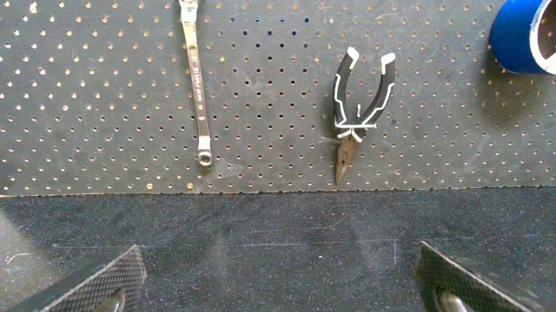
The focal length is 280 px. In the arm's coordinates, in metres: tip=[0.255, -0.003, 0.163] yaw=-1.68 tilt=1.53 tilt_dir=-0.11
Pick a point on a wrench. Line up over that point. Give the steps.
Wrench: at (199, 82)
Spot straight below the gripper: below the picture
Gap right in the picture: about -0.098 m
Gap up in the picture: about 0.240 m
Picture right, in the arm's axes = (cos(yaw), sin(yaw)) = (cos(-1.68), sin(-1.68)) = (-0.109, -0.994)
Picture up, in the arm's axes = (-sin(yaw), cos(yaw)) = (0.994, -0.109)
Move = gap right * picture right + gap up * picture up = -0.098 * (-0.109, -0.994) + 0.240 * (0.994, -0.109) = (0.249, 0.071) m
New position = tip + move = (0.255, -0.003) + (0.249, 0.071) = (0.504, 0.068) m
Distance to move = sqrt(0.249^2 + 0.071^2) = 0.259 m
Lined up already (within 0.02 m)? 0.259 >= 0.02, so no
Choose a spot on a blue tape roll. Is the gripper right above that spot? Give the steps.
Blue tape roll: at (526, 35)
Spot straight below the gripper: below the picture
Gap right in the picture: about 0.225 m
Gap up in the picture: about 0.240 m
Picture right, in the arm's axes = (cos(yaw), sin(yaw)) = (cos(-1.68), sin(-1.68)) = (-0.109, -0.994)
Picture up, in the arm's axes = (-sin(yaw), cos(yaw)) = (0.994, -0.109)
Move = gap right * picture right + gap up * picture up = 0.225 * (-0.109, -0.994) + 0.240 * (0.994, -0.109) = (0.214, -0.250) m
New position = tip + move = (0.255, -0.003) + (0.214, -0.250) = (0.469, -0.253) m
Distance to move = sqrt(0.214^2 + (-0.250)^2) = 0.329 m
Lined up (within 0.02 m)? 0.329 >= 0.02, so no
